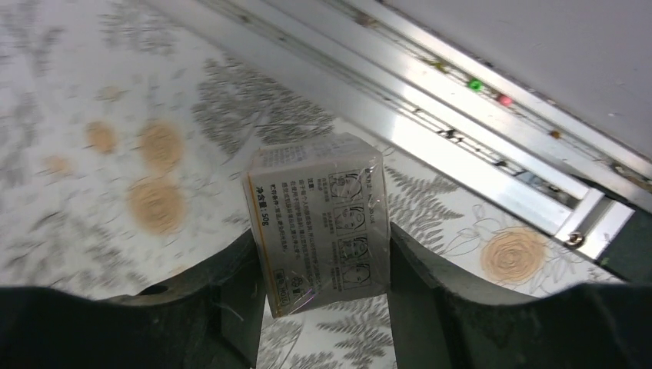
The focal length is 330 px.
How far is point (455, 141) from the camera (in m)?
0.211
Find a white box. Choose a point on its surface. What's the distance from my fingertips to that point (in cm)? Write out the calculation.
Where the fingertips would meet: at (327, 229), depth: about 14.9 cm
White box: at (313, 180), depth: about 10.9 cm
Ahead = object depth - fingertip depth = 10.9 - 14.9 = -4.0 cm
Right of the fingertips: about -0.4 cm
Down from the fingertips: about -2.1 cm
Distance = sqrt(ahead^2 + right^2 + down^2) = sqrt((-4.0)^2 + (-0.4)^2 + (-2.1)^2) = 4.5 cm
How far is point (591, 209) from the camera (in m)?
0.224
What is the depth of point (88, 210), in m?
0.224
